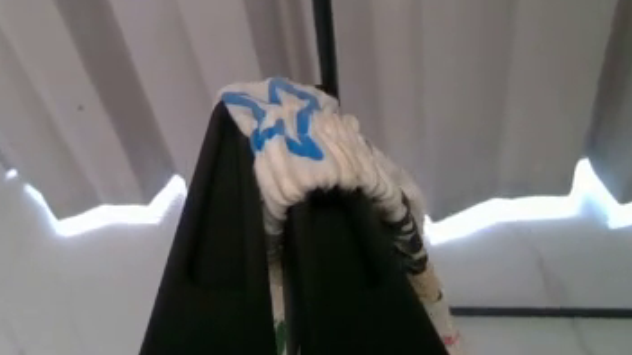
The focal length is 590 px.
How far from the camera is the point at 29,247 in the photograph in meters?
1.505

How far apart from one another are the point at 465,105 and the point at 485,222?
339 millimetres

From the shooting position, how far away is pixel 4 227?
1.546 m

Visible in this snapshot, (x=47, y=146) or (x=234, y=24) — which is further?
(x=47, y=146)

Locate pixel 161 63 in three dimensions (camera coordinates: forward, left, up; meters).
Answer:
(1.206, 0.330, 0.240)

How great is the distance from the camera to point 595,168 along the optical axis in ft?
4.602

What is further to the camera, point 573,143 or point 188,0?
point 573,143

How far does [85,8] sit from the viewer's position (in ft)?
3.611

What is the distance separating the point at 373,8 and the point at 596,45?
0.391 meters

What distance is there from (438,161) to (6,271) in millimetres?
1124

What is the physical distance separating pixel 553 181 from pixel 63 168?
1156 mm

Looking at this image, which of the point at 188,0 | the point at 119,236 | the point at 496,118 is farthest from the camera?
the point at 119,236

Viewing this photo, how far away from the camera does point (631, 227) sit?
1414 mm

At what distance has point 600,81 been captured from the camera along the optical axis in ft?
3.962

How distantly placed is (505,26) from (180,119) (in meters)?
0.699

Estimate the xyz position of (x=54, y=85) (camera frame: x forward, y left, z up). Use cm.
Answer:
(122.1, 57.9, 20.1)

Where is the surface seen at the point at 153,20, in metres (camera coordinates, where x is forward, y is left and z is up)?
(1.122, 0.324, 0.312)

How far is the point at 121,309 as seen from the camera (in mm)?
1393

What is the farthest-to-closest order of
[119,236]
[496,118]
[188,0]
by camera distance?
1. [119,236]
2. [496,118]
3. [188,0]

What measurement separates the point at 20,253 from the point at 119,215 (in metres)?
0.287

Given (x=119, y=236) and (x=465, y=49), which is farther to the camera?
(x=119, y=236)

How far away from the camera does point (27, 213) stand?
1.562 m

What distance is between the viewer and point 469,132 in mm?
1293
